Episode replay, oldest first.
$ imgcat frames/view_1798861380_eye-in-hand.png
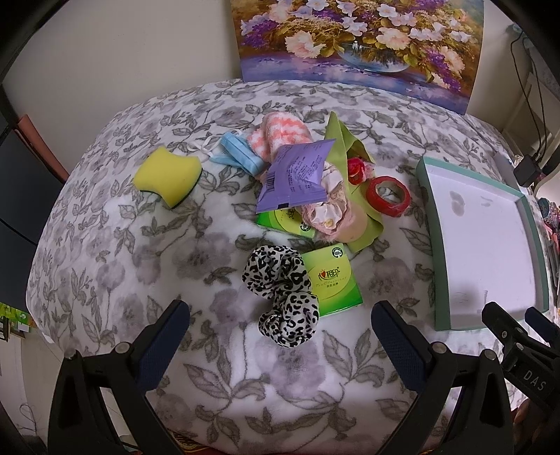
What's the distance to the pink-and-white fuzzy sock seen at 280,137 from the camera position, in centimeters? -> 23.7 centimeters
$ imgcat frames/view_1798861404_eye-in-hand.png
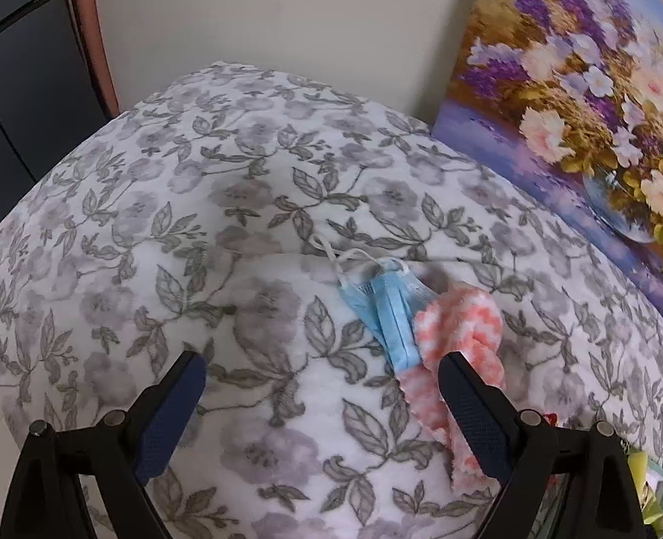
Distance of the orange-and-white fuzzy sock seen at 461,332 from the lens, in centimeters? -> 20.1 centimeters
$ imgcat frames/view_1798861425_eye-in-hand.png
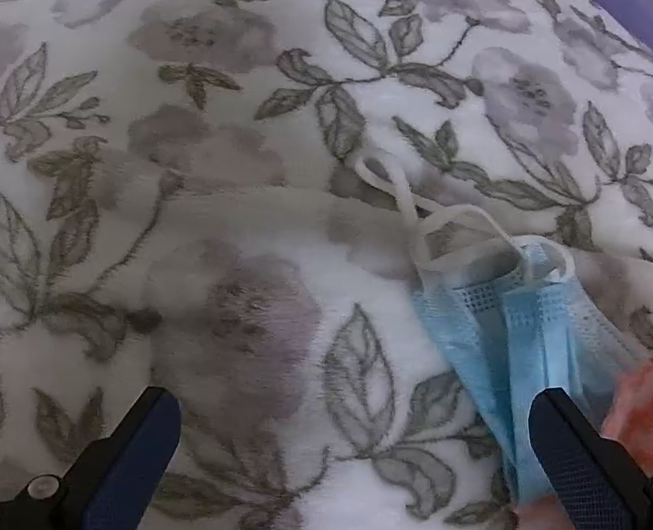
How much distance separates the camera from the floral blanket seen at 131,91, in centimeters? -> 18.3 centimeters
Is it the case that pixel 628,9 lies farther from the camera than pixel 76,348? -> yep
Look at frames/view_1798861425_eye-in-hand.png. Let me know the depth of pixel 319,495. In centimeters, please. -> 14.3 centimeters
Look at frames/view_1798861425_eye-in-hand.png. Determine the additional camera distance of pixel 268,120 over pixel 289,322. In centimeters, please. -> 2.5 centimeters
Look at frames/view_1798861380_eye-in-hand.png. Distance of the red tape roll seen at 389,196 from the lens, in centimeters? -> 25.1 centimeters
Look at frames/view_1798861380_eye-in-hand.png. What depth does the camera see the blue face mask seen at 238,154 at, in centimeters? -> 26.5 centimeters
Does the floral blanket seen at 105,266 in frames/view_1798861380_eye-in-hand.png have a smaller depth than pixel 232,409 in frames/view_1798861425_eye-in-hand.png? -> nope
